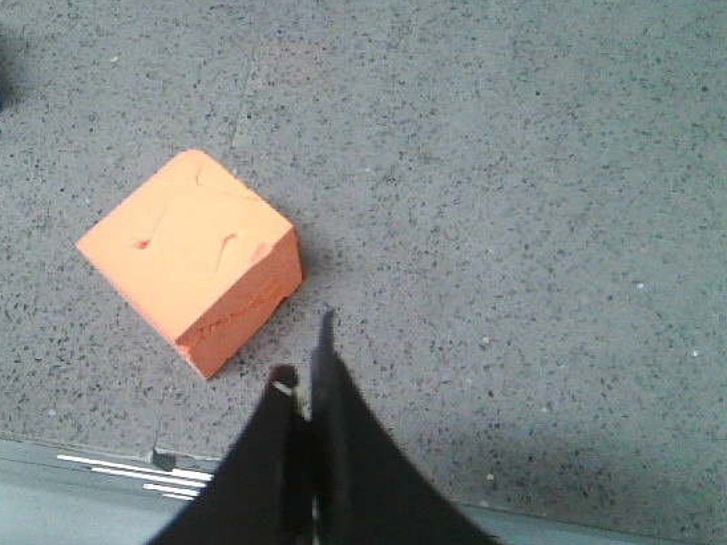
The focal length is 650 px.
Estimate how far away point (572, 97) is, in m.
0.342
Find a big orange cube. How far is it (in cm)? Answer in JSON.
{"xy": [193, 249], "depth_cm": 25.0}
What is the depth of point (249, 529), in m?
0.068
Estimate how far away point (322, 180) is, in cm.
33.0
